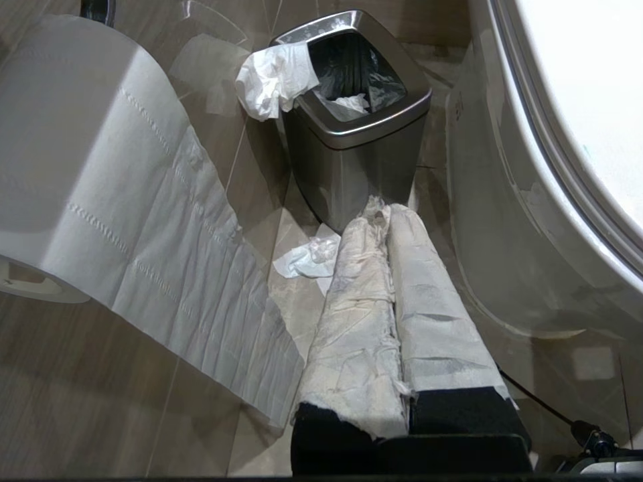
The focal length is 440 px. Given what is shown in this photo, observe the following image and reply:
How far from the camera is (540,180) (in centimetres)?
37.5

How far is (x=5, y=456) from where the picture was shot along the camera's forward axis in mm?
249

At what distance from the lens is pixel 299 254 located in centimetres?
81.5

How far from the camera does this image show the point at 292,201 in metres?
0.88

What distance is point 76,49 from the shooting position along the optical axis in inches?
6.80

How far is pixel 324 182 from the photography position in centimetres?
67.7

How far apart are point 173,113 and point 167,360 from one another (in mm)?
295

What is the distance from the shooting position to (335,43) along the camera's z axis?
0.68m

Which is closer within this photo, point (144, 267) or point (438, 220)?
point (144, 267)

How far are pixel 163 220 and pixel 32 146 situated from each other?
0.07 metres

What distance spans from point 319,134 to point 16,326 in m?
0.41

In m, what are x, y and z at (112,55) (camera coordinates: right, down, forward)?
(-0.084, -0.074, 0.179)

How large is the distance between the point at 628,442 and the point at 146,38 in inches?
32.02

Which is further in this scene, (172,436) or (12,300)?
(172,436)

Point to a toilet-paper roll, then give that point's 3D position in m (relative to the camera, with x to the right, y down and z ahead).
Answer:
[45, 168], at (-0.095, -0.025, 0.154)

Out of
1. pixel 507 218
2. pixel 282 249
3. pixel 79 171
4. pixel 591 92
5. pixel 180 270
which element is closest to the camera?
pixel 79 171

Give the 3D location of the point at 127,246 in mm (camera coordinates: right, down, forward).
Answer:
(-82, 2, 187)

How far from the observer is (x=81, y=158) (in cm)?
16.2
